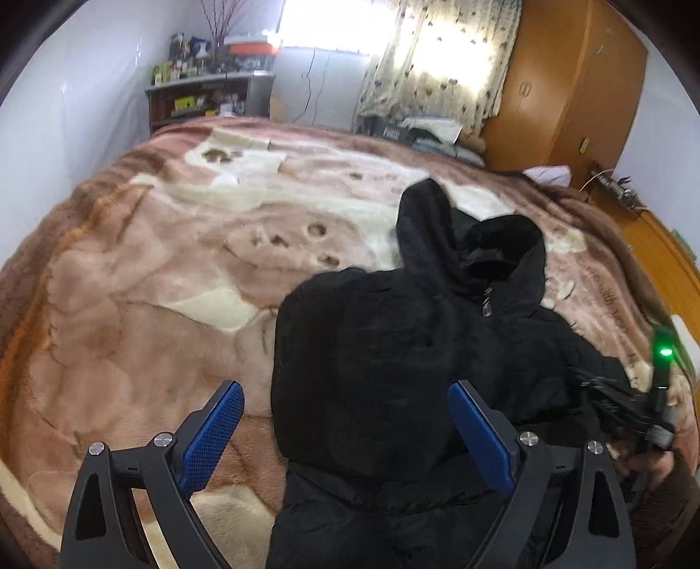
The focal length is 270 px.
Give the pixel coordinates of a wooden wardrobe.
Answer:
(568, 88)

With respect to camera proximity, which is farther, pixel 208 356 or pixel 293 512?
pixel 208 356

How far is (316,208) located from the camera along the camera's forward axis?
482 mm

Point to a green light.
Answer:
[665,351]

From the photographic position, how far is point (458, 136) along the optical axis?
131.7 centimetres

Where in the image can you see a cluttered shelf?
(205, 92)

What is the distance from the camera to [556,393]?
23.2 cm

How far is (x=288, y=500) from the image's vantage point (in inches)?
6.68

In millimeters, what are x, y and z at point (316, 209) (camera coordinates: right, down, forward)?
(-58, -179, 479)

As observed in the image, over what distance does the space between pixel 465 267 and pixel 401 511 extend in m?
0.301

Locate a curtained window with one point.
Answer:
(437, 66)

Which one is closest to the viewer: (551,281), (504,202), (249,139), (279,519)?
(279,519)

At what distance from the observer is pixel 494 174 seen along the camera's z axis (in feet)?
3.304

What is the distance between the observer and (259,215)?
0.429 m

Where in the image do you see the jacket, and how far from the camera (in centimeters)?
(393, 342), 21.4 centimeters

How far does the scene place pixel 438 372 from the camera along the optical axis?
20.8 cm

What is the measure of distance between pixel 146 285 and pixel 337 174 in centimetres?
52.1

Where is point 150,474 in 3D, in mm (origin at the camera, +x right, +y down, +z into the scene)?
(-55, 47, 49)

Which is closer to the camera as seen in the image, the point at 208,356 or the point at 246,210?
the point at 208,356

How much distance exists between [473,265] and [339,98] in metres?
1.722

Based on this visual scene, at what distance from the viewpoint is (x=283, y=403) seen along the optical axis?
208 mm

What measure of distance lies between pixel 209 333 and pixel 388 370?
0.192m
